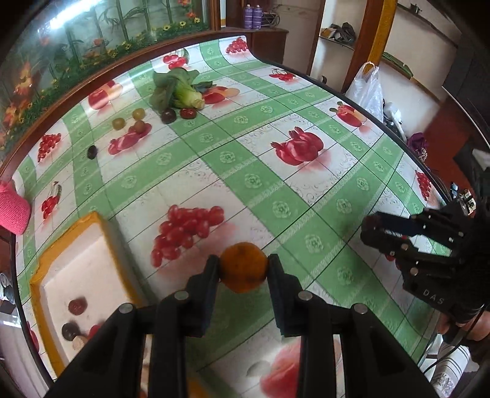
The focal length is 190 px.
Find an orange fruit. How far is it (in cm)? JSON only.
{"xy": [243, 266], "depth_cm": 10.3}
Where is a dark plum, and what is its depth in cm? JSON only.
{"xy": [168, 115], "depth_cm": 26.5}
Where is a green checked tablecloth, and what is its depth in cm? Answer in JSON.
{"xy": [276, 190], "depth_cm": 21.9}
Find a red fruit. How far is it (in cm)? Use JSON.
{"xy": [187, 113], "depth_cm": 27.0}
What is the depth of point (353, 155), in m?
0.255
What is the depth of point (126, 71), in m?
0.285
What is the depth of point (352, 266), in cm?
17.7
